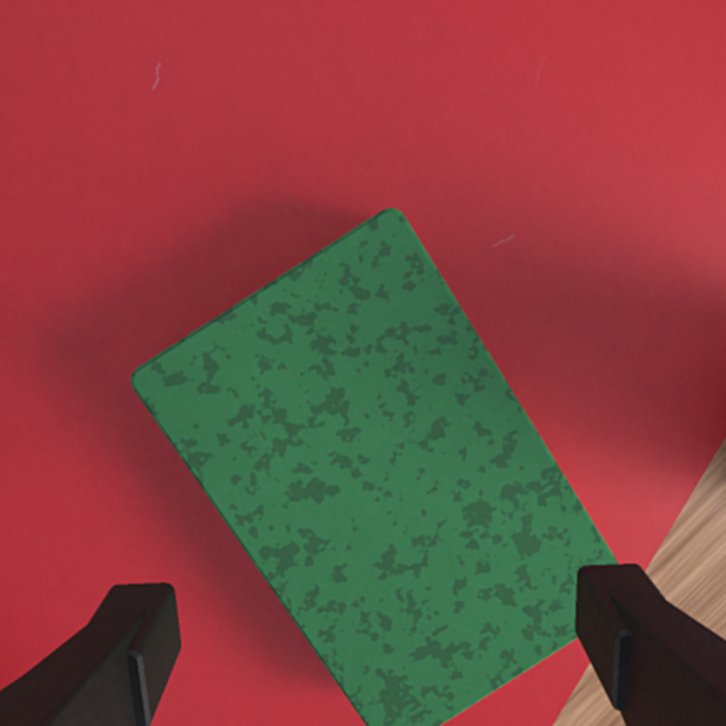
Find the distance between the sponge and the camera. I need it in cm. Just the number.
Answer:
15.9
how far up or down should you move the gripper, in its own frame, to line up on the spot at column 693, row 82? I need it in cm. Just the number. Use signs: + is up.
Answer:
9.3
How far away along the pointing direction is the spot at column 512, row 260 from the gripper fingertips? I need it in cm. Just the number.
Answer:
8.9
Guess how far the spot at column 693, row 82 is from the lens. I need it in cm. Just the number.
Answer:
17.9
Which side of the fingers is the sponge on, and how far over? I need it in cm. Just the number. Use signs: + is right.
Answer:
0.2
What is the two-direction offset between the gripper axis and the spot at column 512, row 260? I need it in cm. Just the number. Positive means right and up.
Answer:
[3.8, 4.7]
